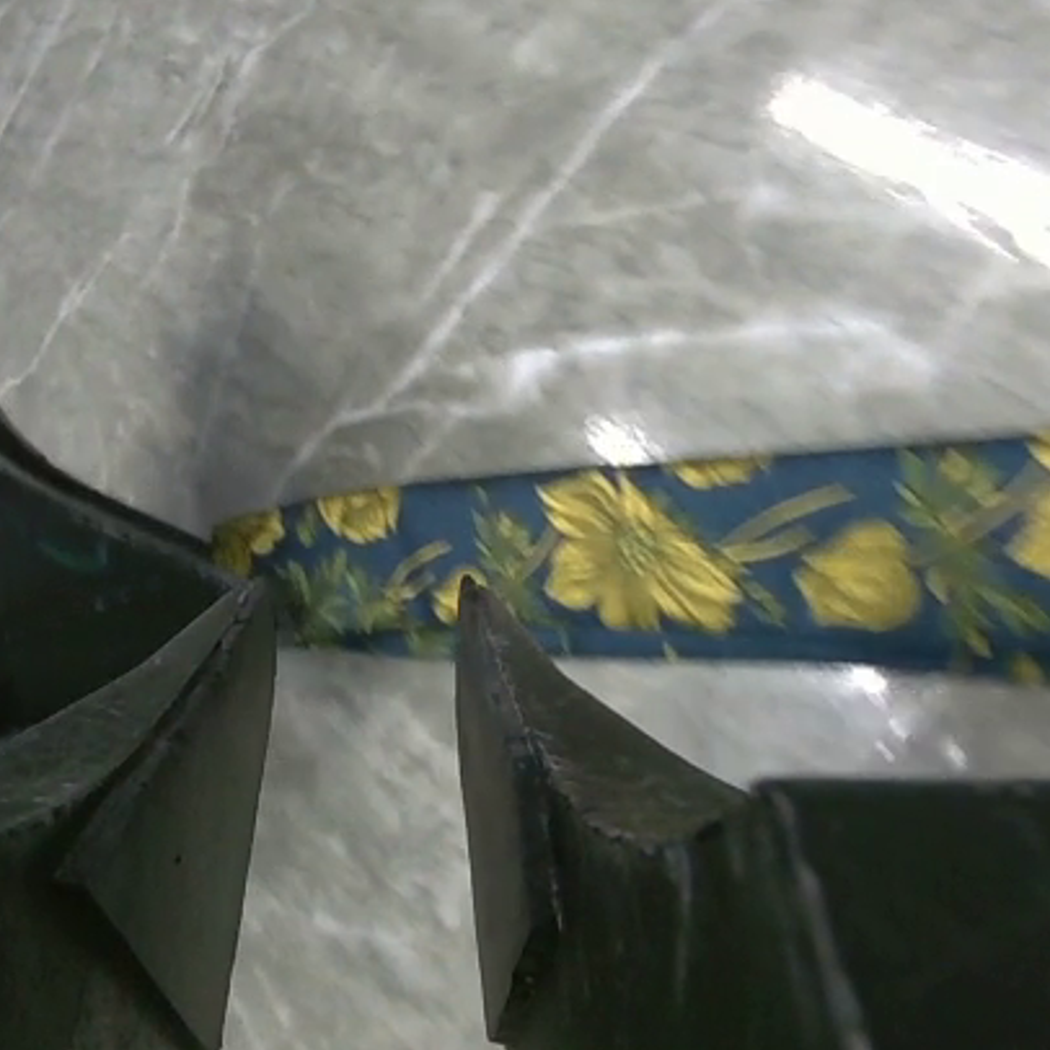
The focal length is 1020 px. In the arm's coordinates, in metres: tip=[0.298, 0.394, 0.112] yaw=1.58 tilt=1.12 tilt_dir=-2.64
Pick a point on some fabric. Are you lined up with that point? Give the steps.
Fabric: at (1040, 557)
Spot straight below the gripper: (665, 584)
Offset right in the picture ≈ 0.068 m
Offset up in the picture ≈ 0.006 m
Picture right, in the arm's axes = (cos(yaw), sin(yaw)) = (cos(1.58), sin(1.58)) = (-0.009, 1.000)
Picture up, in the arm's axes = (-sin(yaw), cos(yaw)) = (-1.000, -0.009)
Move = offset right × picture right + offset up × picture up = 0.068 × (-0.009, 1.000) + 0.006 × (-1.000, -0.009) = (-0.007, 0.068) m
Target = tip + move = (0.298, 0.394) + (-0.007, 0.068) = (0.291, 0.462) m
Length of the move = √((-0.007)² + 0.068²) = 0.068 m
Lined up (within 0.02 m)? 0.068 ≥ 0.02, so no
